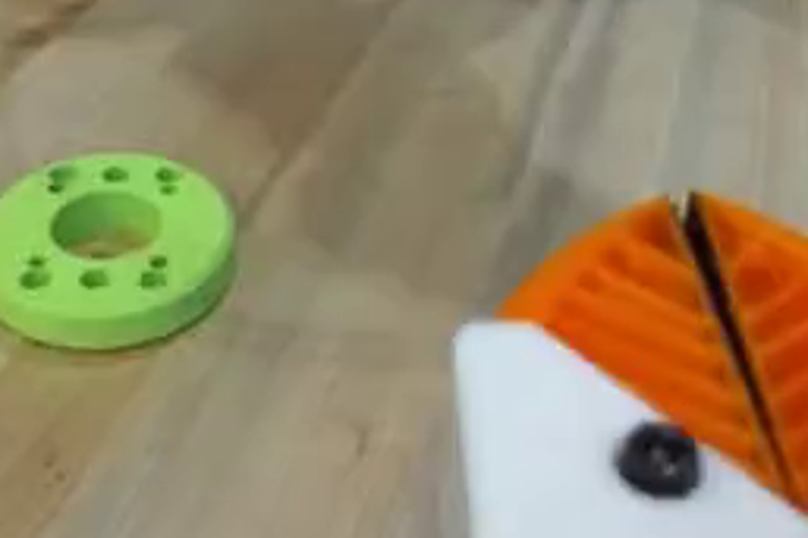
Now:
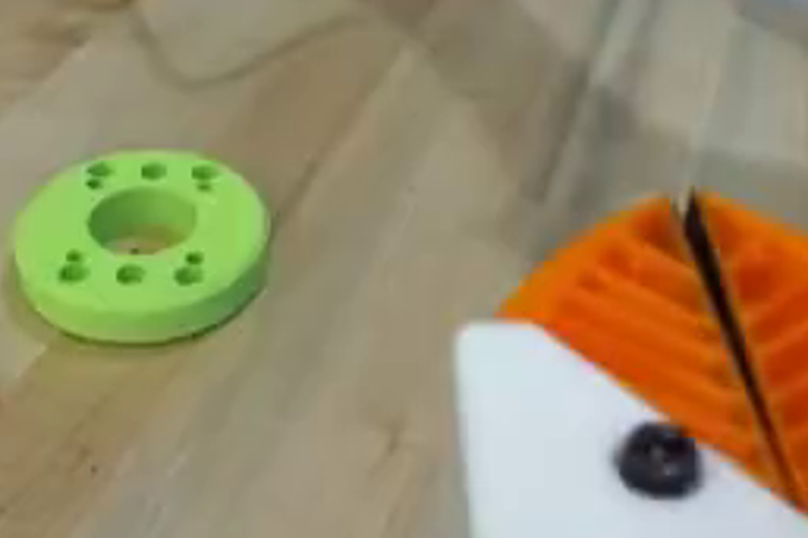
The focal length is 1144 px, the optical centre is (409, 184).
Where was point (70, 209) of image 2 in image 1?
[32, 213]
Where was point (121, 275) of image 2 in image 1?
[84, 280]
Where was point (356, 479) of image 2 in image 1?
[326, 481]
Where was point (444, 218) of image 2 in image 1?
[411, 217]
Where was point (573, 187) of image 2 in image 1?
[540, 184]
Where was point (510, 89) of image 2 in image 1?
[476, 87]
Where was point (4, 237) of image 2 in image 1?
out of view
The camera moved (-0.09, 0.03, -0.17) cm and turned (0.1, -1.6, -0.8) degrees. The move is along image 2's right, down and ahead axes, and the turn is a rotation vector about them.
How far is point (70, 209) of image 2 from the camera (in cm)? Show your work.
Match in image 1: (32, 213)
Lens distortion: small
With the camera's turn undone = (32, 213) rotated by (-0.1, 1.6, 0.8) degrees = (67, 210)
Parallax in x = 67 - 70 = -3 px, too small to triangulate
Depth by eye ≈ 40.6 cm
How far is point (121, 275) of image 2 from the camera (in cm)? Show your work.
Match in image 1: (84, 280)
Lens distortion: small
With the camera's turn undone = (84, 280) rotated by (-0.1, 1.6, 0.8) degrees = (117, 277)
Parallax in x = 117 - 121 = -4 px, too small to triangulate
Depth by eye ≈ 38.6 cm
